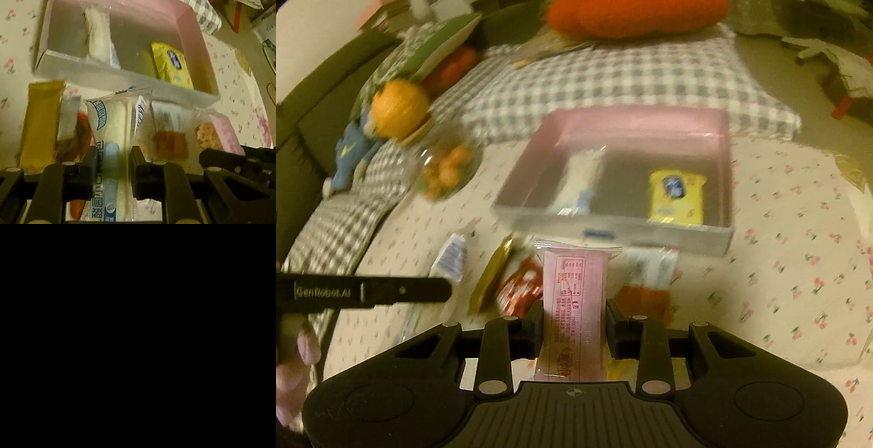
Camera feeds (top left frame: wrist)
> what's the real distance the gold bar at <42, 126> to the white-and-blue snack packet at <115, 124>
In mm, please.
The distance is about 106 millimetres.
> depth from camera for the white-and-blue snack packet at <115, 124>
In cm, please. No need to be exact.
15 centimetres, roughly.
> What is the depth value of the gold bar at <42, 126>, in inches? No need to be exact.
About 9 inches.
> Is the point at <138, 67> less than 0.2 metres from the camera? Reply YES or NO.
NO.
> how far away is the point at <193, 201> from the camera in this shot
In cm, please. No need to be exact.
Somewhere near 7 centimetres.
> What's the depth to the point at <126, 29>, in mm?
The point at <126, 29> sits about 368 millimetres away.
